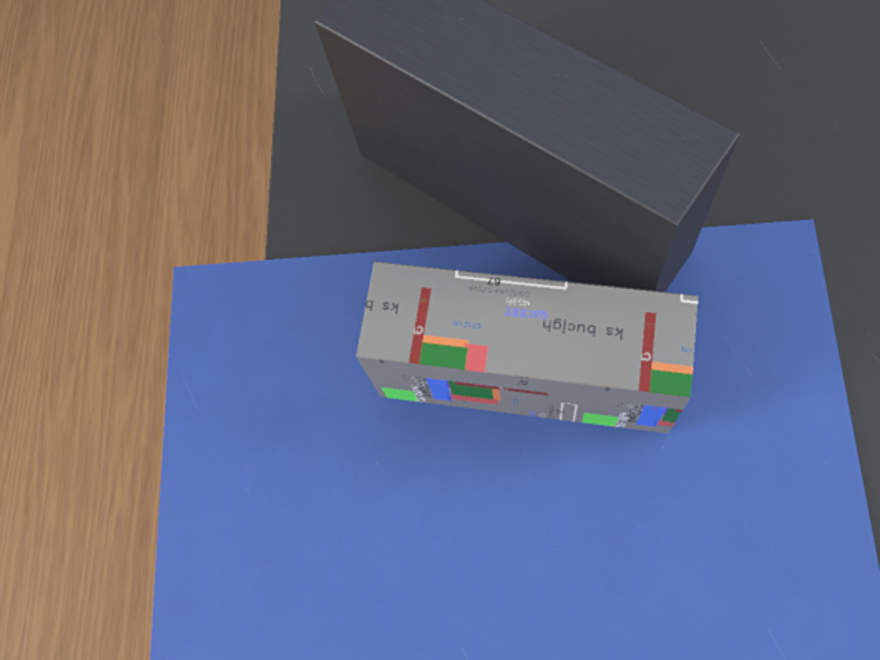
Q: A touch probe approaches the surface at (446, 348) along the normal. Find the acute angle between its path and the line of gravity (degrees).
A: 0°
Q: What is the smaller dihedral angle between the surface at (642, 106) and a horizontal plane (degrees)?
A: 0°
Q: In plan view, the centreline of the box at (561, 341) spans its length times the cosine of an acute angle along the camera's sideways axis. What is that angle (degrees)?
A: 9°
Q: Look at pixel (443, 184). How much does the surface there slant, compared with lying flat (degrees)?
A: 90°
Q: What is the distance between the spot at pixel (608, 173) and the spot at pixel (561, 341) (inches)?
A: 4 inches
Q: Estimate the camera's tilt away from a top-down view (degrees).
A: 20°
